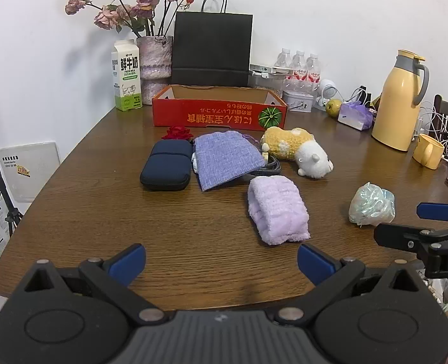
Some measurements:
Given 30 inches, is the red cardboard box at (221,111) nearer the camera than that?
Yes

Given 20 inches, is the folded lilac towel at (275,213) nearer the camera than that?
Yes

Given 30 inches, is the fuzzy plush at (296,152) nearer the camera than that?
Yes

Given 30 inches, is the navy zip case at (165,166) nearer the camera than that?
Yes

Given 20 inches, is the round wooden table at (95,217) nearer the camera than that?
Yes

